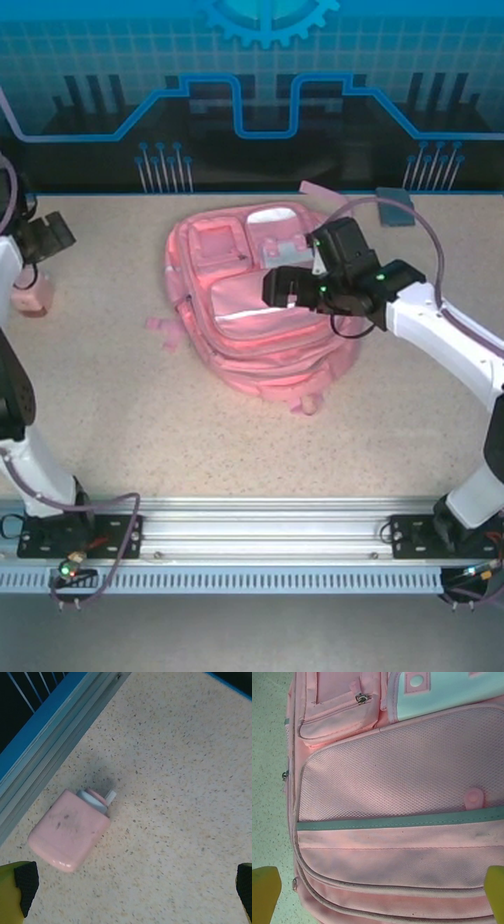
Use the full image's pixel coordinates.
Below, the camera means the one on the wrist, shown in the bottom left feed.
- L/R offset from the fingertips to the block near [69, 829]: 59mm to the left.
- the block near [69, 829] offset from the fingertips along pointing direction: 81mm.
